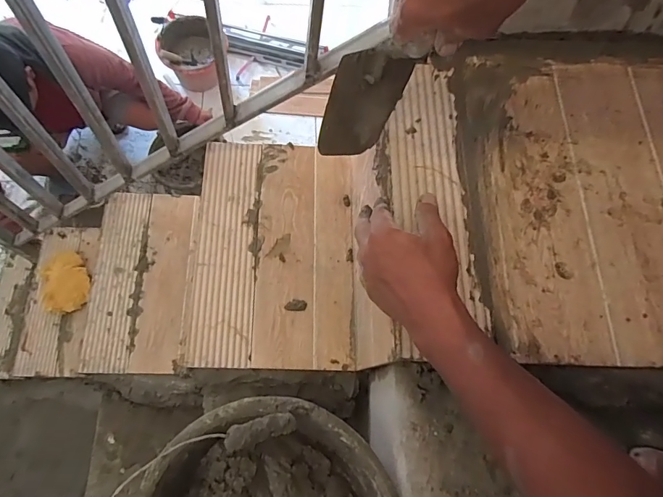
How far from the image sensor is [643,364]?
450 millimetres

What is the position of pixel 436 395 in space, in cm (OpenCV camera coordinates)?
(10.8, 15.4, 44.3)

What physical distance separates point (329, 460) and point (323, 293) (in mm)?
246

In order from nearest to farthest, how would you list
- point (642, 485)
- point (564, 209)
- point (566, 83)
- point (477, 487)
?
1. point (642, 485)
2. point (477, 487)
3. point (564, 209)
4. point (566, 83)

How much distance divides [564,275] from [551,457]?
22.1 centimetres

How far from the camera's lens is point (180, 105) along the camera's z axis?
1.428m

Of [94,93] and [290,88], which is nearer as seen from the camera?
[290,88]

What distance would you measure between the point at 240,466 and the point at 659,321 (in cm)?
48.5

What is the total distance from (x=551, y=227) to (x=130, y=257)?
2.588 feet

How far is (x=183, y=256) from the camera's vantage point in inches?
35.47

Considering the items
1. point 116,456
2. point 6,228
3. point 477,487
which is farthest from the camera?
point 6,228

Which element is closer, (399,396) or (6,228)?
(399,396)

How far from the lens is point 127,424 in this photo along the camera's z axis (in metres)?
0.823

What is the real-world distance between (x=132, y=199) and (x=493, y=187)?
0.763 metres

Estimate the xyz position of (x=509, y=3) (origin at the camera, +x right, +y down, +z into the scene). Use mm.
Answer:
(114, -158, 279)

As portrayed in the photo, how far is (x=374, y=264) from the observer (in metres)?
0.403

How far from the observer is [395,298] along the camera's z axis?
38.0cm

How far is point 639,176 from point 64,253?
121.6cm

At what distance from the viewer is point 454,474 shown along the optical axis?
42.4cm

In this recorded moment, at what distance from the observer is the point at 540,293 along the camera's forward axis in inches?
18.16

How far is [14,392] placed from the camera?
3.790 feet

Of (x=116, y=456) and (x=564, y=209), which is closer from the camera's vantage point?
(x=564, y=209)

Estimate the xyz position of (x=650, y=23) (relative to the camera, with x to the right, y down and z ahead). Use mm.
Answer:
(407, -289, 571)
